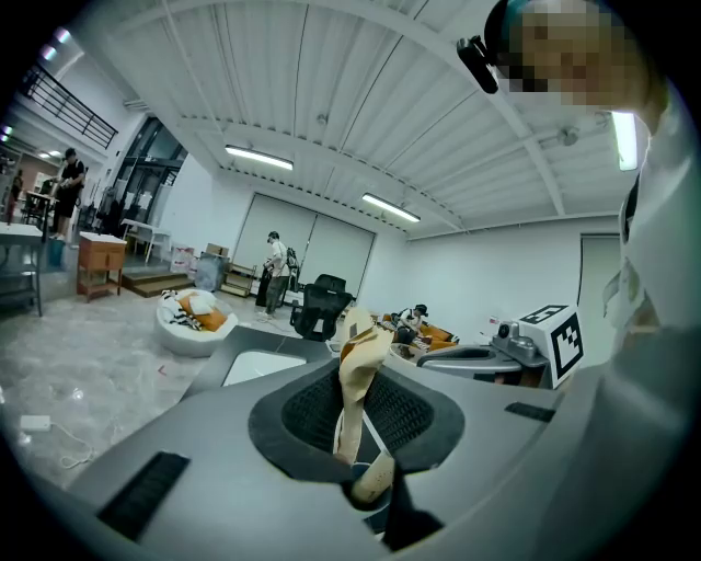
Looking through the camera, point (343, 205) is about four hundred forty-five centimetres away.
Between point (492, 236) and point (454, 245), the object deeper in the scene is point (454, 245).
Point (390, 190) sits two hundred sixty centimetres from the camera.
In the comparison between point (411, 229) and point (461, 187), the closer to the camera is point (461, 187).
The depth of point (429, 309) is three hundred sixty-three centimetres.
